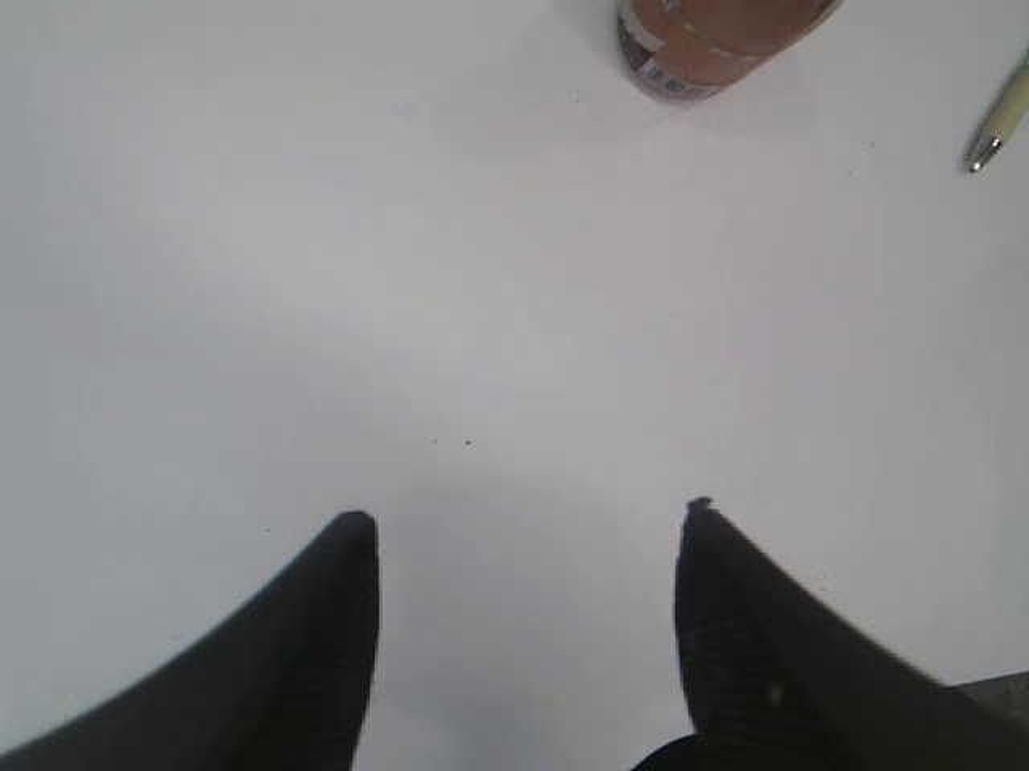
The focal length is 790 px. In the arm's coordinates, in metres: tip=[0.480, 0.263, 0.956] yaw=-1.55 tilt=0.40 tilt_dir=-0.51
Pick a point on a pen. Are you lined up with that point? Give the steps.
Pen: pixel (1013, 105)
Where the gripper would land: (420, 430)
Error right in the picture ≈ 0.253 m
Error up in the picture ≈ 0.138 m
Picture right, in the arm's axes = (cos(yaw), sin(yaw)) = (cos(-1.55), sin(-1.55)) = (0.021, -1.000)
Picture up, in the arm's axes = (-sin(yaw), cos(yaw)) = (1.000, 0.021)
Move = error right · picture right + error up · picture up = 0.253 · (0.021, -1.000) + 0.138 · (1.000, 0.021) = (0.143, -0.250) m
Target = tip + move = (0.480, 0.263) + (0.143, -0.250) = (0.623, 0.013) m
Distance to move = √(0.143² + (-0.250)²) = 0.288 m
Lined up (within 0.02 m)? 0.288 ≥ 0.02, so no
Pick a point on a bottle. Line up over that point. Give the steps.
Bottle: pixel (687, 48)
Where the gripper would land: (420, 430)
Error right in the picture ≈ 0.085 m
Error up in the picture ≈ 0.133 m
Picture right, in the arm's axes = (cos(yaw), sin(yaw)) = (cos(-1.55), sin(-1.55)) = (0.021, -1.000)
Picture up, in the arm's axes = (-sin(yaw), cos(yaw)) = (1.000, 0.021)
Move = error right · picture right + error up · picture up = 0.085 · (0.021, -1.000) + 0.133 · (1.000, 0.021) = (0.135, -0.082) m
Target = tip + move = (0.480, 0.263) + (0.135, -0.082) = (0.615, 0.181) m
Distance to move = √(0.135² + (-0.082)²) = 0.158 m
Lined up before the move (within 0.02 m)? 0.158 ≥ 0.02, so no
